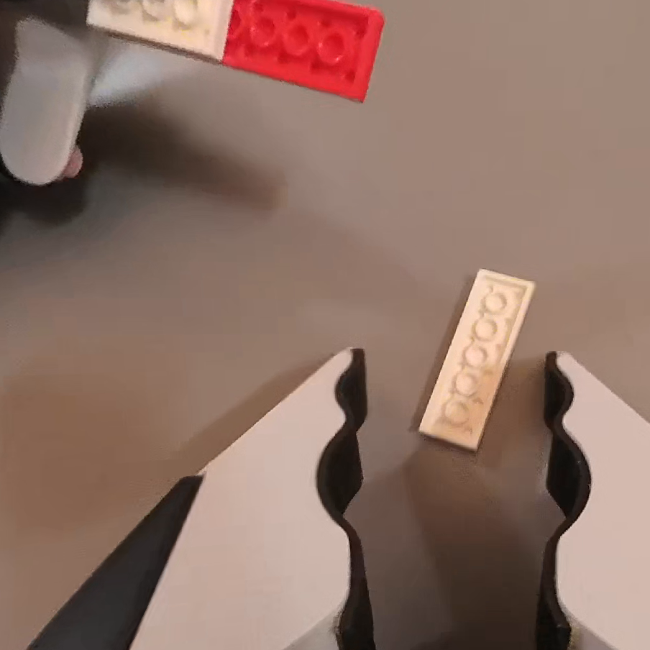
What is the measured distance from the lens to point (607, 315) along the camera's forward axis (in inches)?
5.73

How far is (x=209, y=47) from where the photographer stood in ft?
0.444

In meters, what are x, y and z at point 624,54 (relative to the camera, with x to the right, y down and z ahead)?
(0.094, -0.083, 0.176)

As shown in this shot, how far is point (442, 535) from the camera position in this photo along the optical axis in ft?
0.453

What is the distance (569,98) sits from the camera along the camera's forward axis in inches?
6.95

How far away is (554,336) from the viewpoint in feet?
0.487

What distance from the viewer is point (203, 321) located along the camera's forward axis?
0.189 m

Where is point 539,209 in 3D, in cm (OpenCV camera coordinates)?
(6.4, -3.3, 16.5)

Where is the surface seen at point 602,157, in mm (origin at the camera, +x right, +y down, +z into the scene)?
(83, -49, 165)

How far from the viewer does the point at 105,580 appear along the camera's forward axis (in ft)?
0.264

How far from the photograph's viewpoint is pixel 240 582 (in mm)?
76

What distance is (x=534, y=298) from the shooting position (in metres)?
0.155
